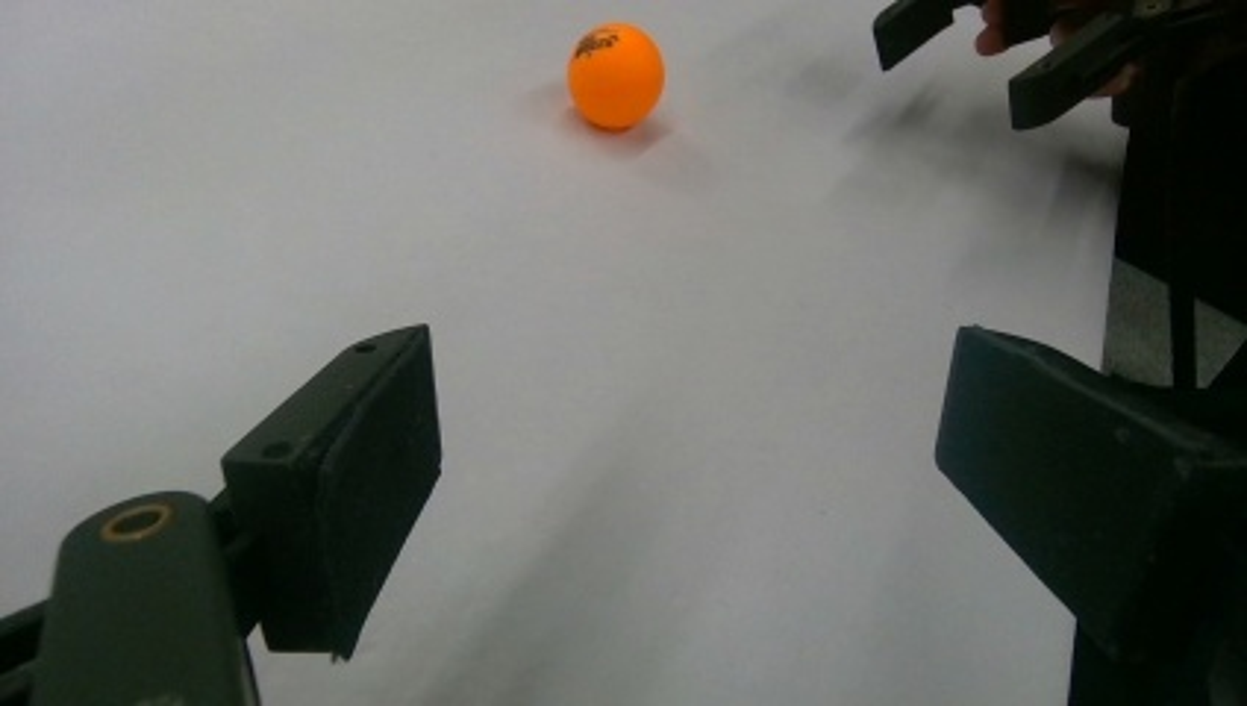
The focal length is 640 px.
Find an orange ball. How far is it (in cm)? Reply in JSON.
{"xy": [616, 75], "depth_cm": 24.6}
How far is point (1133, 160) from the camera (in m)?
0.341
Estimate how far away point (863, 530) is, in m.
0.174
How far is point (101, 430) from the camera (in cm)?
15.4
